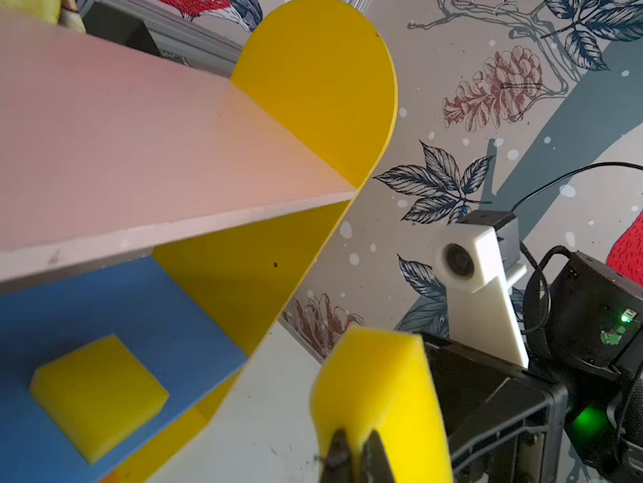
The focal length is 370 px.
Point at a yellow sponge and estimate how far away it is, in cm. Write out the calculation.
Position in the image: (98, 392)
Opposite edges: (66, 355), (132, 432)
Size in the image = √((132 - 66)² + (432 - 355)²) = 101 px
Actual size ≈ 8.8 cm
Distance = focal length × actual size / size in the image = 370 × 8.8 / 101 = 32.2 cm
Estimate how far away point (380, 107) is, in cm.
37.7
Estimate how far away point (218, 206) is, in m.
0.21
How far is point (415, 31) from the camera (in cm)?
67.3
